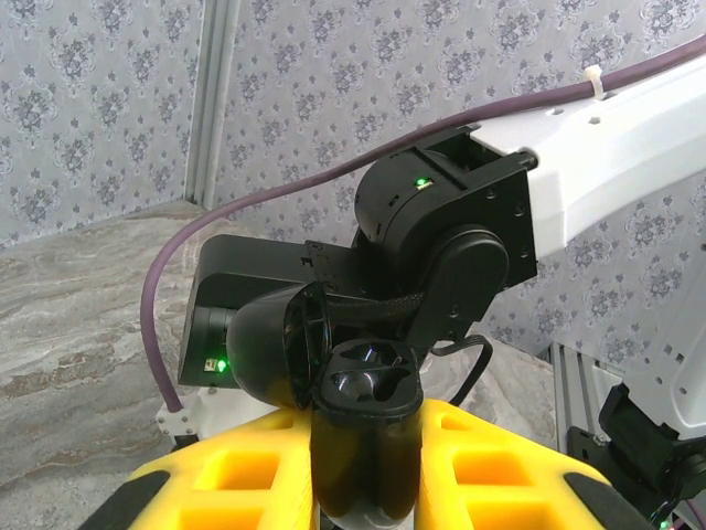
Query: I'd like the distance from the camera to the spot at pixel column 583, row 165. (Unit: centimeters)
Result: roughly 18.8 centimeters
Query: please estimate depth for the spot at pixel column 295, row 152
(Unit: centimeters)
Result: roughly 79.5 centimeters
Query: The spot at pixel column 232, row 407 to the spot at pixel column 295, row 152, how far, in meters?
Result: roughly 0.611 meters
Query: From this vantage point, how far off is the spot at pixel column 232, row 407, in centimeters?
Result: roughly 26.0 centimeters
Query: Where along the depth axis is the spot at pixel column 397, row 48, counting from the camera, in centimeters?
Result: roughly 67.5 centimeters
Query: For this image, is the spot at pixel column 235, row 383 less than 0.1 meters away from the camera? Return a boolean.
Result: false
